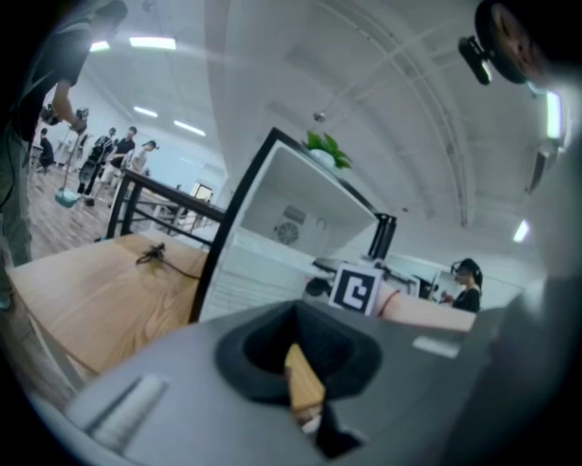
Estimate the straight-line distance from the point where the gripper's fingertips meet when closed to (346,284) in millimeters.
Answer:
67

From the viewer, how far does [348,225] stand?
467 millimetres

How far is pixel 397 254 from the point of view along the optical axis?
389.5 cm

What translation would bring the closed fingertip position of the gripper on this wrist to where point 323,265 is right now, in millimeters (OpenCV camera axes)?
(52, 10, 149)

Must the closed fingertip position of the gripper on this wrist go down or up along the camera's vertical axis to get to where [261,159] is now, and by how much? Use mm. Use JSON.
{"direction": "up", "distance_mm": 187}

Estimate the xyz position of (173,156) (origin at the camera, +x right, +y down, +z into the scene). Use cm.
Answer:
(-367.2, -237.2, 308.1)

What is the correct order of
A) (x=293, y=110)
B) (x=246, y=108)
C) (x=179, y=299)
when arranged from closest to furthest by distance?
(x=179, y=299)
(x=246, y=108)
(x=293, y=110)

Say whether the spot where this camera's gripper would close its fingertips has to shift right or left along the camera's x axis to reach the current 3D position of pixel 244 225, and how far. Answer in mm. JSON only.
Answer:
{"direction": "left", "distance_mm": 164}

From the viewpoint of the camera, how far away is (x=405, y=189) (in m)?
2.910

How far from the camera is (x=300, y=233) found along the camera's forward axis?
1.651 ft

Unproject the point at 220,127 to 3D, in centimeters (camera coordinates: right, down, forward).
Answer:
(-110.6, -161.9, 165.4)

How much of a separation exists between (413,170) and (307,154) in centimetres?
352.7

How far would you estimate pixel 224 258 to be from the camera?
0.743ft

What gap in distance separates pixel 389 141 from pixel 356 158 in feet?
2.887

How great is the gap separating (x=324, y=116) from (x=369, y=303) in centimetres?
232.2

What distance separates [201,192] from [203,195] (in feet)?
0.336

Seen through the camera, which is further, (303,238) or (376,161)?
(376,161)

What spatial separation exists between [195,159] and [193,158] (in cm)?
9.7

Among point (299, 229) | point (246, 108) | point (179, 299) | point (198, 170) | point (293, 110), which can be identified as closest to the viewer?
point (179, 299)

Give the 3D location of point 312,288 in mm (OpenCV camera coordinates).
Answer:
(36, 101, 239)

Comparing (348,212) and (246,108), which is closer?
(348,212)

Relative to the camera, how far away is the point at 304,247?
1.701ft

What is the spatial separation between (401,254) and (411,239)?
577 mm

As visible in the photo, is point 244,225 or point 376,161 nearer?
point 244,225

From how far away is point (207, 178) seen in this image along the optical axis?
3.585 m

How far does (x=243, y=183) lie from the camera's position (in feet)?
0.731

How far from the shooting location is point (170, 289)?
0.305 metres
